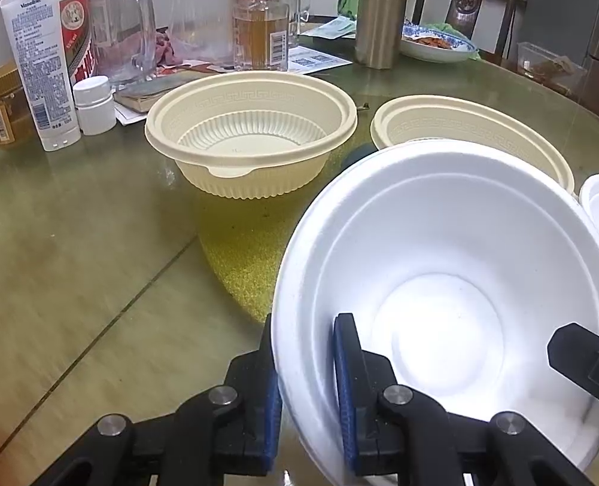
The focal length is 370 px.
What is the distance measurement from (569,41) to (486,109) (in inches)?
52.26

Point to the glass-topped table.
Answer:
(75, 255)

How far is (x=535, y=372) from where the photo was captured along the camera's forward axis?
0.122 meters

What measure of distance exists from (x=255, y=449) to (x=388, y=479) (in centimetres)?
3.5

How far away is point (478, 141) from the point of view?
0.265 metres

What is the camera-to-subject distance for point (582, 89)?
54.7 cm

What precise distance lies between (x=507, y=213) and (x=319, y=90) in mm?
189

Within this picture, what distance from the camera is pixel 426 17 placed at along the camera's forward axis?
127.1 centimetres

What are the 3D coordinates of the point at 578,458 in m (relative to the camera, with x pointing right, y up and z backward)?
(0.092, -0.074, -0.080)

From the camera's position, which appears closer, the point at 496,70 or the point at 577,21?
the point at 496,70

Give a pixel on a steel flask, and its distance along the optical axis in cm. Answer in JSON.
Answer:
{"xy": [378, 4], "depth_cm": 39.6}

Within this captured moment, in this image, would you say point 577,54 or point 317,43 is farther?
point 577,54

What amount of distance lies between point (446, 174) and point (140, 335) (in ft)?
0.586

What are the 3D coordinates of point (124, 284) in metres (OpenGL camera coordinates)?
(-0.113, -0.027, -0.218)

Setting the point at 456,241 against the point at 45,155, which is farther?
the point at 45,155

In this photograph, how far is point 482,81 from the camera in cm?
50.3

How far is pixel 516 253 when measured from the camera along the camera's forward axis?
13.5 cm

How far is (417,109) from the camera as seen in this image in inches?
10.22

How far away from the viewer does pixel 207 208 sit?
241mm
